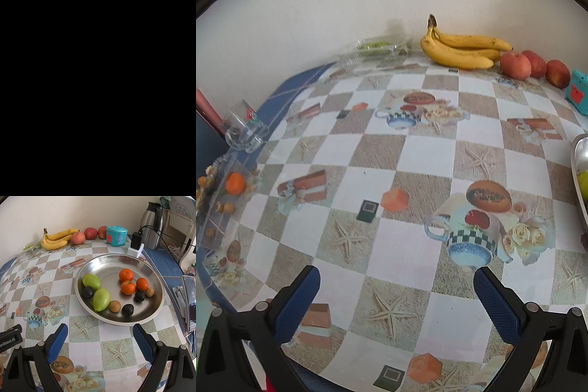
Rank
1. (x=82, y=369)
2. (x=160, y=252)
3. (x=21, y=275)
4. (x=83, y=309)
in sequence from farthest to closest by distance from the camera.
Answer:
1. (x=160, y=252)
2. (x=21, y=275)
3. (x=83, y=309)
4. (x=82, y=369)

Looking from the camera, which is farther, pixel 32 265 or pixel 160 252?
pixel 160 252

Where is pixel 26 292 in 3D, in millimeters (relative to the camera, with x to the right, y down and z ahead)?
(-253, -12, 255)

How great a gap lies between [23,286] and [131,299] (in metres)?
0.376

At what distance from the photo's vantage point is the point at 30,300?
0.234 meters

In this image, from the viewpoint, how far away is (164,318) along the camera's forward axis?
0.185 metres

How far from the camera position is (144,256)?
1.108 ft

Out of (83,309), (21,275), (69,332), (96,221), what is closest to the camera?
(69,332)

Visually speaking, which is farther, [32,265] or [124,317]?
[32,265]

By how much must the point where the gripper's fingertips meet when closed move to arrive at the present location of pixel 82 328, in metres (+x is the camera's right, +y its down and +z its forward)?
(-0.037, 0.029, 0.059)

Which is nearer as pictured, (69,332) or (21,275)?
(69,332)

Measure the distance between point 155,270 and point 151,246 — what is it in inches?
7.70

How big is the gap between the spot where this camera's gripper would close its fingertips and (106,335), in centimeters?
6.4

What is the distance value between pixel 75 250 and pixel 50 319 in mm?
307

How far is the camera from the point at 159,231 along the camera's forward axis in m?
0.230

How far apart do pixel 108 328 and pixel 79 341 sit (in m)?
0.065

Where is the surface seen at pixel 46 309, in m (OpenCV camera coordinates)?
(-0.135, 0.038, 0.214)

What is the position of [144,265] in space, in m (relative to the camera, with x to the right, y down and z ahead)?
(0.145, -0.091, 0.257)

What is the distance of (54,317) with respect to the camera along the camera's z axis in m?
0.200

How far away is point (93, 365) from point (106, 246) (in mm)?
433

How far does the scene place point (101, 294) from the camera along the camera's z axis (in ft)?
0.629

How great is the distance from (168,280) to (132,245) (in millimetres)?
189

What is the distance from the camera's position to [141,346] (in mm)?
78

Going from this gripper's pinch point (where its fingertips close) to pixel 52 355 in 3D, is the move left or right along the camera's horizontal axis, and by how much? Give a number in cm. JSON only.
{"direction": "left", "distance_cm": 4.4}

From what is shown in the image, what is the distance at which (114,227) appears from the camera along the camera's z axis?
0.328 meters

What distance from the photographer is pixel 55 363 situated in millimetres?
135

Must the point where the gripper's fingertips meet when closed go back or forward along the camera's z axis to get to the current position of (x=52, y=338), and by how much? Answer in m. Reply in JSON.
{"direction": "back", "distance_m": 0.053}
